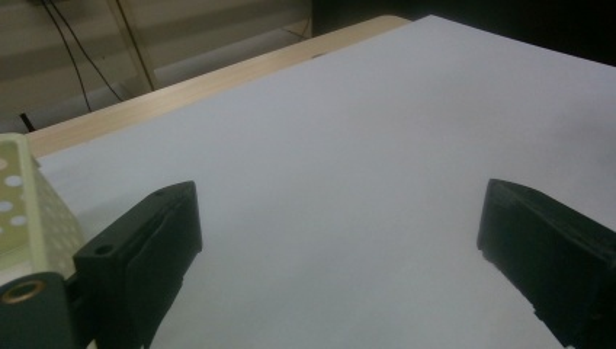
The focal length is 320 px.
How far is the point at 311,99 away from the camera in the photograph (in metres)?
0.38

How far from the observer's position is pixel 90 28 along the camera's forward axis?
1121 millimetres

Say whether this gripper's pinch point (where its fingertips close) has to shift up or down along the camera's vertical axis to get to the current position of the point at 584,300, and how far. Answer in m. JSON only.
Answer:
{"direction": "down", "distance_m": 0.018}

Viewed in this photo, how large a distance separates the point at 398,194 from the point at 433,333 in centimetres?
11.5

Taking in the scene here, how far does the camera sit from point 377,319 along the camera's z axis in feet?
0.65

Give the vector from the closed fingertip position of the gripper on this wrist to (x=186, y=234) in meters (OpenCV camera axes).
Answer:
(-0.043, 0.009, -0.028)

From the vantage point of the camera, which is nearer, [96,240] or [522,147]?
[96,240]

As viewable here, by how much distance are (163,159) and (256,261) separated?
15.5 centimetres

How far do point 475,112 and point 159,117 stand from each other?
36.5cm

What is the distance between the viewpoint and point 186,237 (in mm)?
85

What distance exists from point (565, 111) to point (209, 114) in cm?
41.0

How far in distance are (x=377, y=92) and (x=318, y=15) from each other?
4.411ft

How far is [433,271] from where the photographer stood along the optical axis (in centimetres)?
22.2

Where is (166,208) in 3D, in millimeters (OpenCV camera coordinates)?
(-35, 8, 78)

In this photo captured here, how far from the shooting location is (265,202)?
26.9 centimetres

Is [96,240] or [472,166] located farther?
[472,166]

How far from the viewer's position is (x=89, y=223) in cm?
25.6

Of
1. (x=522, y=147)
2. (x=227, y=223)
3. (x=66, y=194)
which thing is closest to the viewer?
(x=227, y=223)

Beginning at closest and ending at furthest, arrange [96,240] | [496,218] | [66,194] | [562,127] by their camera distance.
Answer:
[96,240] → [496,218] → [66,194] → [562,127]

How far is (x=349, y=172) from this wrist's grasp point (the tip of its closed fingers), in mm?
183

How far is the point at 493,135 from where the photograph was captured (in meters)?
0.33

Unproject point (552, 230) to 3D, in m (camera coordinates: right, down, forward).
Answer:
(0.054, 0.012, 0.069)

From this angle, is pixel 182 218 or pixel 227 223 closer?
pixel 182 218

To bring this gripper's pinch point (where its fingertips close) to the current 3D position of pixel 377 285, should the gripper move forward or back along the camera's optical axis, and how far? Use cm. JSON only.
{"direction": "forward", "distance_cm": 10.1}

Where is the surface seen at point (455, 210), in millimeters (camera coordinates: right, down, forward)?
(122, 29, 260)

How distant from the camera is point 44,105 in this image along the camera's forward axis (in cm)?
114.3

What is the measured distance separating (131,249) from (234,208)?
205 millimetres
